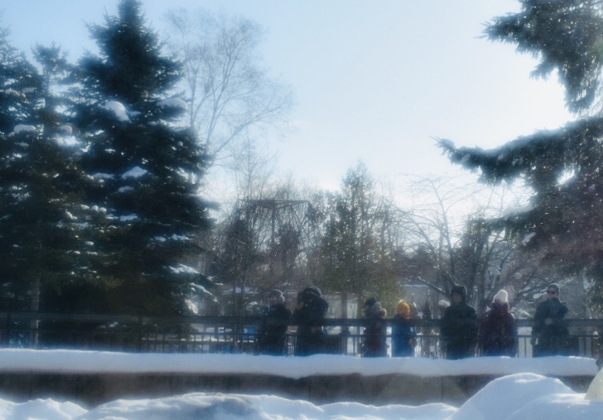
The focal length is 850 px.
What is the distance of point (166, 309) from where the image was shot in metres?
19.8

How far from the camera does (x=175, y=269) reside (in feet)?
67.4

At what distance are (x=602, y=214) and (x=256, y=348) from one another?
7563 millimetres

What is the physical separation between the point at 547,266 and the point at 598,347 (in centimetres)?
356

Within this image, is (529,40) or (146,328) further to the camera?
(529,40)

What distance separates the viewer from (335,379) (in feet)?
32.9

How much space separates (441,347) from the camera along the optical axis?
42.2ft

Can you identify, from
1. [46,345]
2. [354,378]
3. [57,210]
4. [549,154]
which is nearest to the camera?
[354,378]

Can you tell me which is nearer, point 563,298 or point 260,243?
point 260,243

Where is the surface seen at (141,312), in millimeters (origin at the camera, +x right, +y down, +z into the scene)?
(-3475, 2239, 19264)

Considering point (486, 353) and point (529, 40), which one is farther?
point (529, 40)

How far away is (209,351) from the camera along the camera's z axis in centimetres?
1210

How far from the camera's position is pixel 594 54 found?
16.4 m

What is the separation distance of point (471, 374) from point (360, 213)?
21.5 metres

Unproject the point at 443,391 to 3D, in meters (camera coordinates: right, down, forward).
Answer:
(1.76, 2.25, 10.58)

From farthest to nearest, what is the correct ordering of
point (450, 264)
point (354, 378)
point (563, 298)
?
1. point (563, 298)
2. point (450, 264)
3. point (354, 378)

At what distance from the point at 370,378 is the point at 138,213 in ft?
36.8

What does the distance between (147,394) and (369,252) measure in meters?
22.6

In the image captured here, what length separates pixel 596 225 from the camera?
15.8 meters

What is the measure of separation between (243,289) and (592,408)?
1093 inches

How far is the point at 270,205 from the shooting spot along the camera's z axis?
1456 inches

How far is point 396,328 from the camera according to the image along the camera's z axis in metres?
12.3

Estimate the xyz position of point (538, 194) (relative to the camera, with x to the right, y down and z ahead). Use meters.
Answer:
(4.70, -0.31, 16.60)
